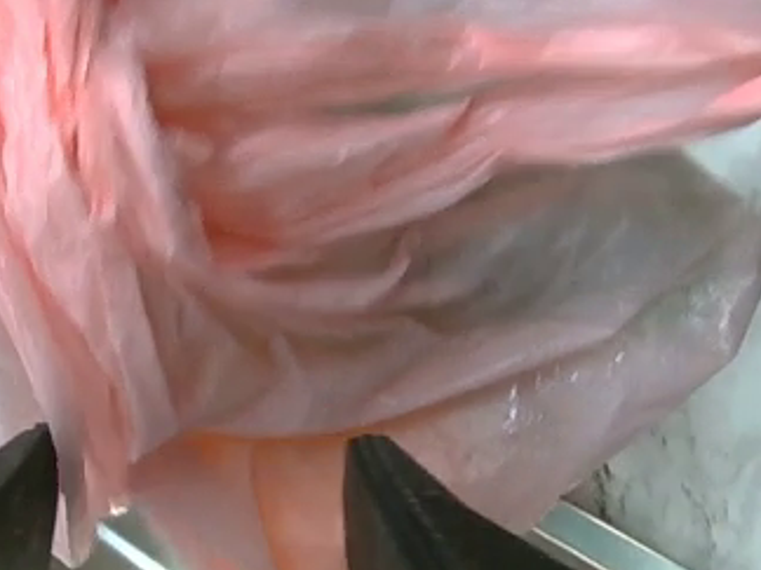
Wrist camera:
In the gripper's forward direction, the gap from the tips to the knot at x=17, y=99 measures 45 millimetres.
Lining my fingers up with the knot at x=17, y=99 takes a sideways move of 31 millimetres to the left.
